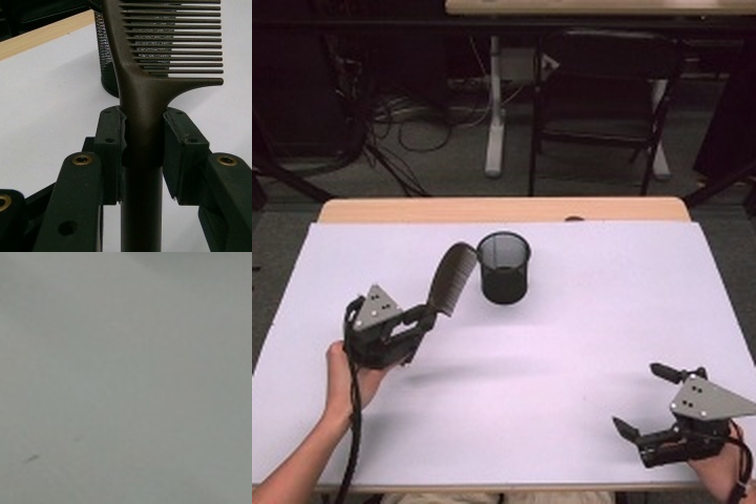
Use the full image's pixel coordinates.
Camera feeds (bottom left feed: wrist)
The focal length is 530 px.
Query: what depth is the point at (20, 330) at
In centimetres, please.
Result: It's about 23.4 centimetres away.
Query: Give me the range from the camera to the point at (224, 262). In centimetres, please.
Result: About 31.2 centimetres from the camera.
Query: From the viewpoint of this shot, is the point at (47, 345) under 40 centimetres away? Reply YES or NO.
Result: YES
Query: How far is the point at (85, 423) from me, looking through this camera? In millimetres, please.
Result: 201 millimetres, roughly.
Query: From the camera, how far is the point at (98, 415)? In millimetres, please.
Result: Around 204 millimetres.
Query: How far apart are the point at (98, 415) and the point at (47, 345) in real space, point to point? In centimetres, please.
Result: Just about 4.5 centimetres.
